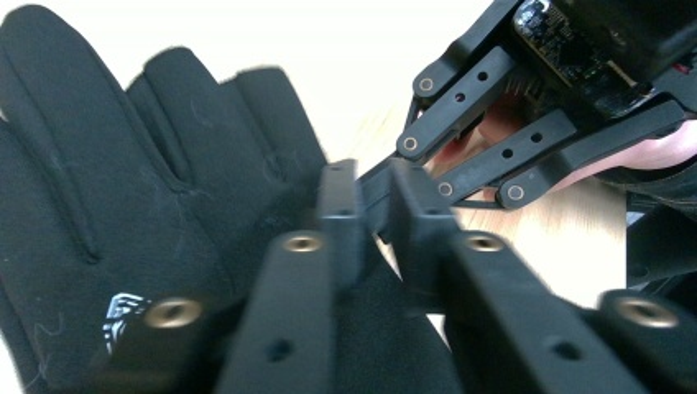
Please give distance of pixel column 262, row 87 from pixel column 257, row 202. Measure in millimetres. 61 millimetres
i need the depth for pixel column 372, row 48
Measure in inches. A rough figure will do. 9 inches
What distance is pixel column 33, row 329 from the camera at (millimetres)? 98 millimetres
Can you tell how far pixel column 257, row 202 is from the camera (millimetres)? 149 millimetres
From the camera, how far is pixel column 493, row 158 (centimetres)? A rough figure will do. 12 centimetres
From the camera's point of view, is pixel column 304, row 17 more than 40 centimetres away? No
